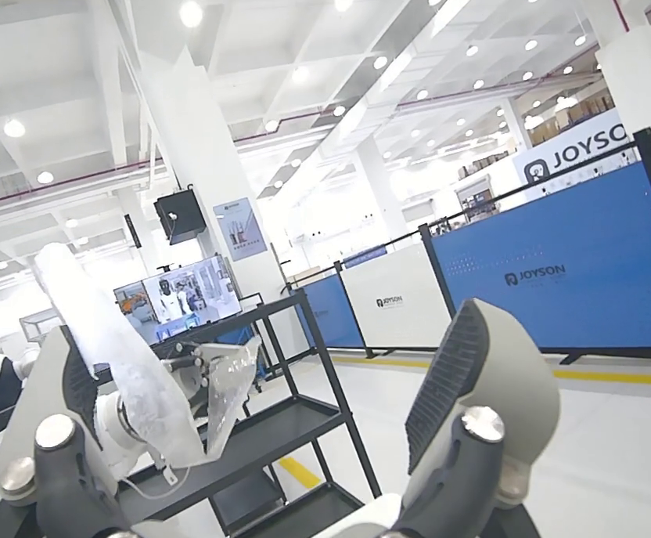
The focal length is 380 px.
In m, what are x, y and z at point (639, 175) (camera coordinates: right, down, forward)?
(1.461, -0.428, 1.909)

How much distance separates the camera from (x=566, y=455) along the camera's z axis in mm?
1681

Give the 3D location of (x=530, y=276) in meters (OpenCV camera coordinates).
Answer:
(1.232, 0.069, 2.461)

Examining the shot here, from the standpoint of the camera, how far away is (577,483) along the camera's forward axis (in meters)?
1.497

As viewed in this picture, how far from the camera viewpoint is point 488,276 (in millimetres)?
2668

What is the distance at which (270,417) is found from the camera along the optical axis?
1.180 m

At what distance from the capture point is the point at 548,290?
2.408 meters

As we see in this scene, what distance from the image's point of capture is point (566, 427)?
1.873m

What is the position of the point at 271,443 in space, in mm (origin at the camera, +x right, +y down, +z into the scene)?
(-145, 465, 959)

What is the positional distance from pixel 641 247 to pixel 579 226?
29.0cm

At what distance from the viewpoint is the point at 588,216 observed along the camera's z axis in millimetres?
2130

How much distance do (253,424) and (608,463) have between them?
1.420 metres

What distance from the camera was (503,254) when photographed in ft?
8.341

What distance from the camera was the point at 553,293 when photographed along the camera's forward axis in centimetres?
239.2
